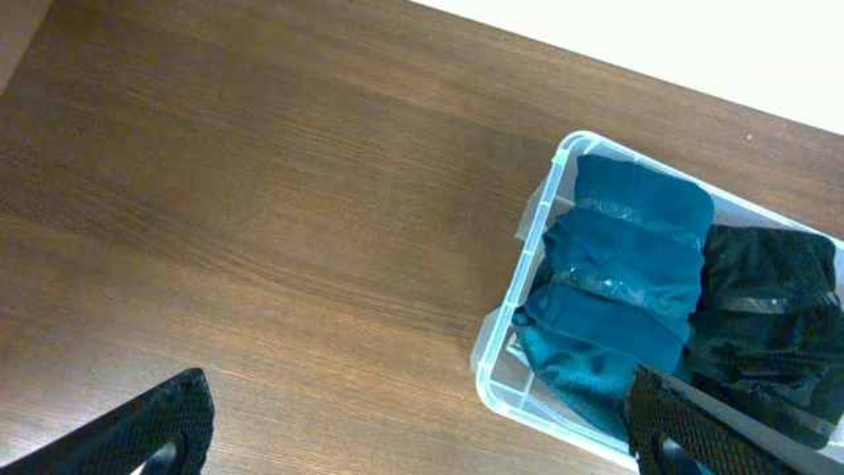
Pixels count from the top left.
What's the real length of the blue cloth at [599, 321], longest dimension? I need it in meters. 0.243 m
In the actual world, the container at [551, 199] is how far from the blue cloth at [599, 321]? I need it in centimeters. 12.0 cm
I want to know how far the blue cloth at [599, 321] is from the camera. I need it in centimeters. 37.8 cm
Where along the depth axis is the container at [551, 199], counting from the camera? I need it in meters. 0.411 m
